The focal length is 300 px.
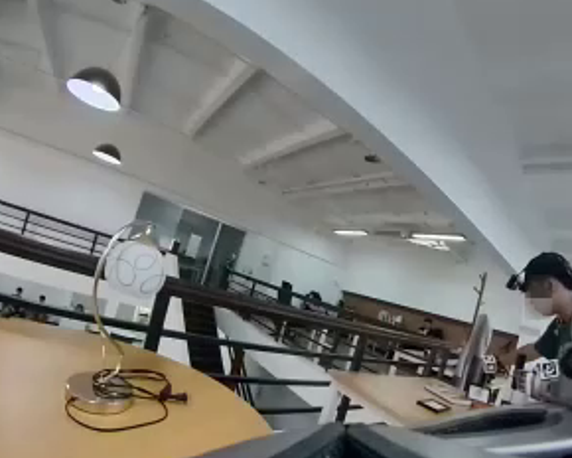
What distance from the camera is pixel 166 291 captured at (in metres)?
1.22

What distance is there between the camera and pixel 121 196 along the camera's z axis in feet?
19.97

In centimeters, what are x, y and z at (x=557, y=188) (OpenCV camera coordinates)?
(356.1, -69.8, 305.1)

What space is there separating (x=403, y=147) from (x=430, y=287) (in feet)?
15.50

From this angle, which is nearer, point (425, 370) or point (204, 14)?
point (204, 14)

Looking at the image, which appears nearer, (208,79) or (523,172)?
(523,172)

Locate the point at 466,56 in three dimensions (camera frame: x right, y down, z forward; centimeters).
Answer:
(142.3, -150.2, 208.8)

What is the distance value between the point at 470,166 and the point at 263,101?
321.0cm

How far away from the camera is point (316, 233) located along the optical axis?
692.5 centimetres

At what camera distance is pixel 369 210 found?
20.773 ft

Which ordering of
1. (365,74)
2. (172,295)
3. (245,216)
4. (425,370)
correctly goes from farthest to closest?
1. (245,216)
2. (425,370)
3. (365,74)
4. (172,295)

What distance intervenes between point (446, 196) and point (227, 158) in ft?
17.45

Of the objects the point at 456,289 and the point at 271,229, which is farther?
the point at 271,229

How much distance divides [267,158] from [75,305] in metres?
4.69

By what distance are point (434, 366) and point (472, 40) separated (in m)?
2.98

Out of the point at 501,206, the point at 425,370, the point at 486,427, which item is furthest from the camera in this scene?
the point at 501,206

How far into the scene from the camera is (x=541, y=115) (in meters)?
2.29

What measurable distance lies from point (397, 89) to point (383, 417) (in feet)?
6.62

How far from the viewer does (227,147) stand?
6327 millimetres

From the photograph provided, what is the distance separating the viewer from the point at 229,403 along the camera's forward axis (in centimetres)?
73.7

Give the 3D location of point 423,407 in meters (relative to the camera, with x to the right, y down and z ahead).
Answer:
(0.596, 0.784, 1.071)

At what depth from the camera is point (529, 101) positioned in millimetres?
2225

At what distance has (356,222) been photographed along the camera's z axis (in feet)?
21.52
